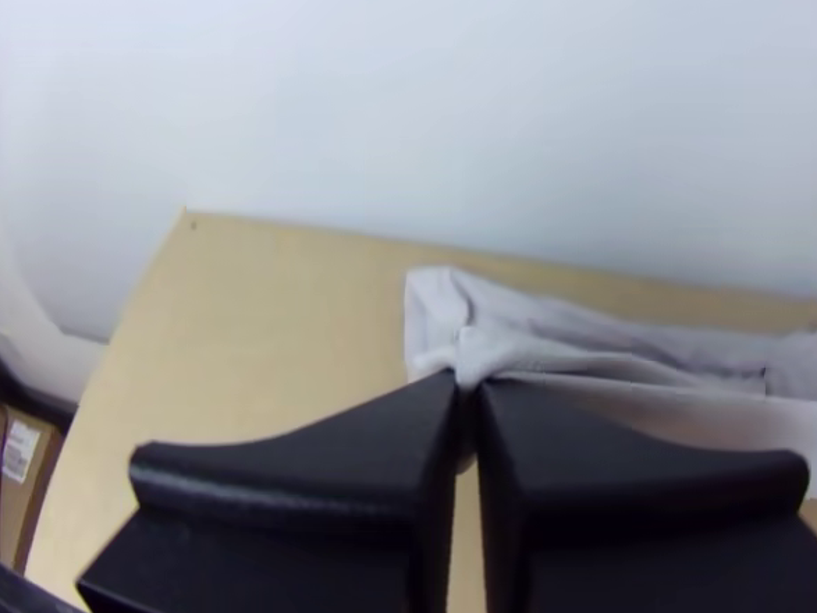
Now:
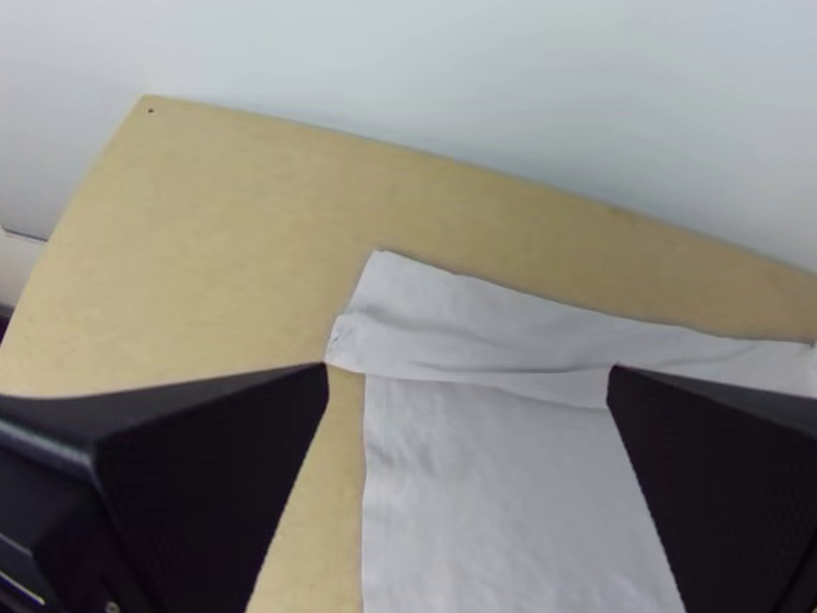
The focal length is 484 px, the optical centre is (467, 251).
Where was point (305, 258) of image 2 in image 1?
[349, 358]
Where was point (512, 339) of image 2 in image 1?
hidden
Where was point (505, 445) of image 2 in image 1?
hidden
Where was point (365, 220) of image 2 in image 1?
[404, 318]
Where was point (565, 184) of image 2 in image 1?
[598, 260]
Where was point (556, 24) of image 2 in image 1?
[565, 108]
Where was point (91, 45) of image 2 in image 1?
[130, 161]
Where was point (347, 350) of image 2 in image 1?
hidden
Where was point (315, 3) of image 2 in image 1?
[335, 115]
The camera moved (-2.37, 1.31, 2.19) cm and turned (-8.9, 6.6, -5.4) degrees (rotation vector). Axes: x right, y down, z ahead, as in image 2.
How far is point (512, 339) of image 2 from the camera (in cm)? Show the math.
In image 1: hidden, so can't triangulate
Depth by eye ≈ 41.7 cm
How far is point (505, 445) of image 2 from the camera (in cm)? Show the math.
In image 1: hidden, so can't triangulate
Depth by eye ≈ 35.2 cm
